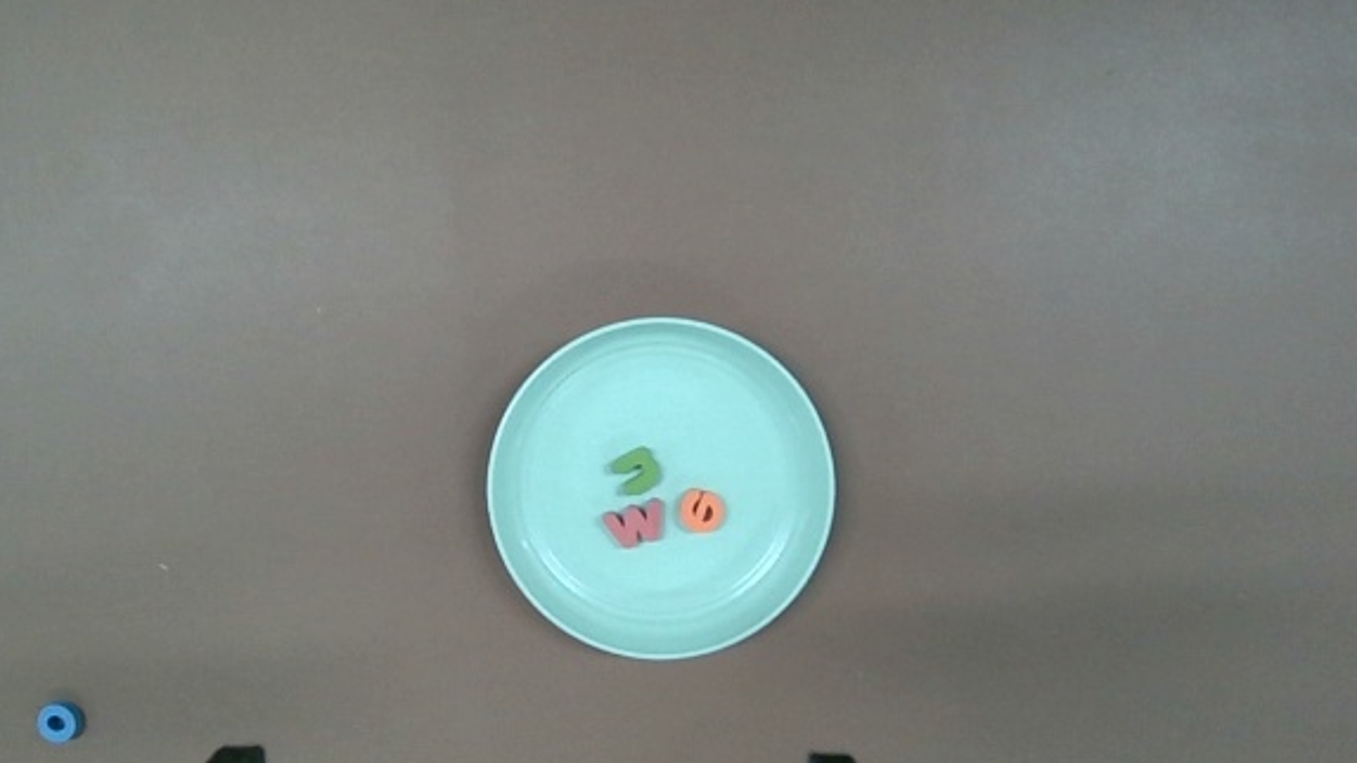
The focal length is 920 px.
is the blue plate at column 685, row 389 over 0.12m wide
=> yes
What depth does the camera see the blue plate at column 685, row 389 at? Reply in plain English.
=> Approximately 0.532m.
